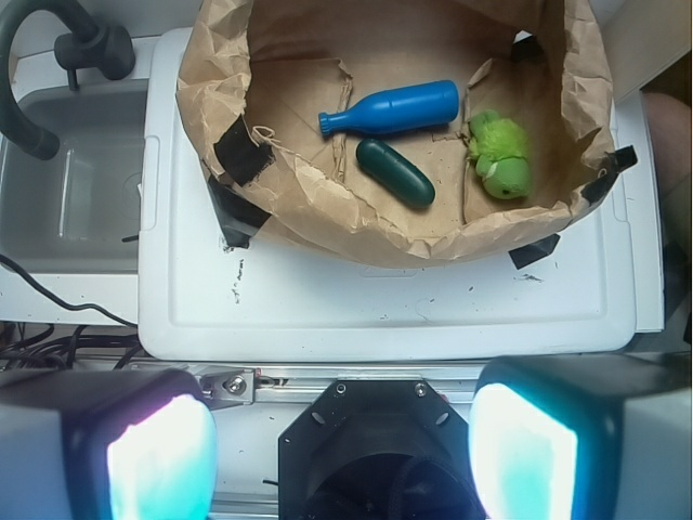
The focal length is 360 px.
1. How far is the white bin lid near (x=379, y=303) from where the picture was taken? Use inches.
About 11.2 in.
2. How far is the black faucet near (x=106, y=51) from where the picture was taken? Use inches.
About 11.7 in.
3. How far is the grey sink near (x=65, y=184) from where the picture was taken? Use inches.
About 15.4 in.
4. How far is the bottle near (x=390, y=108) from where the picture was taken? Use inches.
About 10.7 in.
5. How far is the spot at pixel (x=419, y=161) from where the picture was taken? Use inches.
About 11.6 in.
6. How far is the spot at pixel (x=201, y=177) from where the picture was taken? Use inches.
About 11.7 in.
